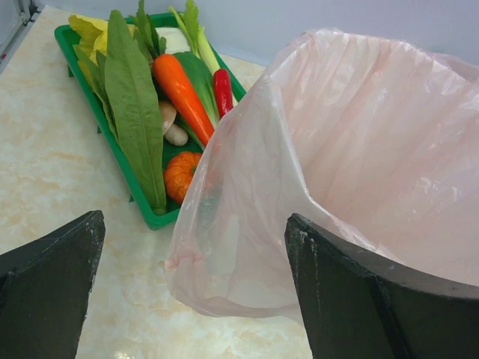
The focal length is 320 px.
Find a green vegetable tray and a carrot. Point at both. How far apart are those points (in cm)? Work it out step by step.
Green vegetable tray: pixel (63, 37), depth ≈ 50.2 cm
Carrot: pixel (167, 69), depth ≈ 46.0 cm
Difference across the image ≈ 17.7 cm
Depth difference = 50.2 - 46.0 = 4.2 cm
Straight-line distance = √(difference across the image² + depth difference²) = √(17.7² + 4.2²) = 18.2 cm
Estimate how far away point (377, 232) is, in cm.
32.9
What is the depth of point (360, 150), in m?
0.337
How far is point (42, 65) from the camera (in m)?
0.542
